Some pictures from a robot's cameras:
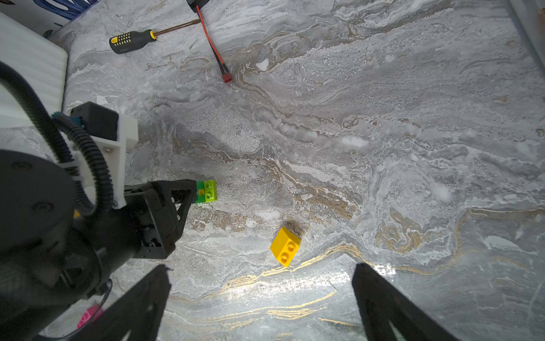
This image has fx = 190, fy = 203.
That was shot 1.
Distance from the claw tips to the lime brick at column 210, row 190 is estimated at 8.9 inches.
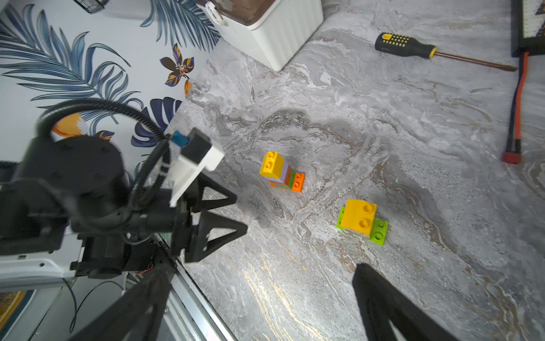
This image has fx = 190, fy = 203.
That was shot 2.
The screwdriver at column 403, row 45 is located 16.6 inches from the end effector's fingertips.
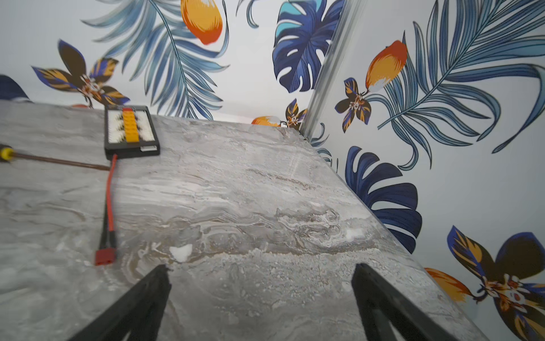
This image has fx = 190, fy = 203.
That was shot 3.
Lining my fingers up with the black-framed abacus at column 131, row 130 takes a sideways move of 8.5 inches to the left.
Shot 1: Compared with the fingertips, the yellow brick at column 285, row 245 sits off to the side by 1.0 inches to the right.
